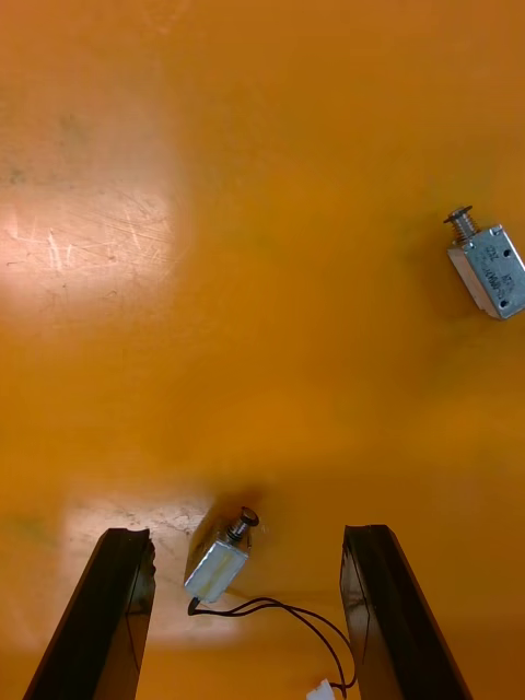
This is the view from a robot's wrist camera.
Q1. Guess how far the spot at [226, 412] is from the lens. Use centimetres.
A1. Looking through the camera, the spot at [226, 412] is about 11.9 cm away.

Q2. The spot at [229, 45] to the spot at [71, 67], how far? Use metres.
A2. The segment joining the spot at [229, 45] and the spot at [71, 67] has a length of 0.037 m.

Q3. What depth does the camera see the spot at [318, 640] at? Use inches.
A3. The spot at [318, 640] sits 5.3 in from the camera.

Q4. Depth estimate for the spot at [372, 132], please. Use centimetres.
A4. The spot at [372, 132] lies at roughly 10.2 cm from the camera.

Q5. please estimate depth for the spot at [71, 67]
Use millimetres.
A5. The z-distance from the camera to the spot at [71, 67] is 100 mm.

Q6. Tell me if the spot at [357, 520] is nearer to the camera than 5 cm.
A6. no

